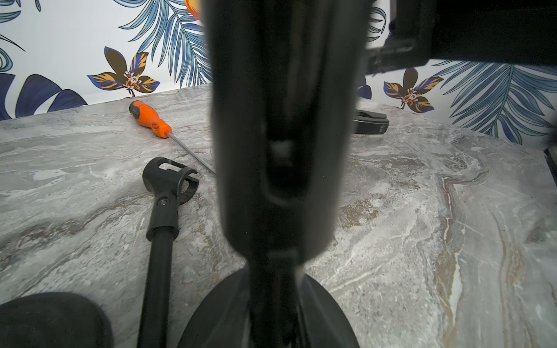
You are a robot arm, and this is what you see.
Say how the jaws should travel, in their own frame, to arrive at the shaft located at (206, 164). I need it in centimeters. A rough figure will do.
9 centimetres left; 3 centimetres down; 17 centimetres forward.
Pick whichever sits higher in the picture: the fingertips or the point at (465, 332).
The fingertips.
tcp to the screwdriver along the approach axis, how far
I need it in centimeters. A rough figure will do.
26 centimetres.
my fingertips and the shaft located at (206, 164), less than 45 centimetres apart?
Yes.
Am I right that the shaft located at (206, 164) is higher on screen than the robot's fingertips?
Yes.
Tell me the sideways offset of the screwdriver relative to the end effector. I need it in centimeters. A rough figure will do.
22 centimetres left.
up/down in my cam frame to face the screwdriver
Up.
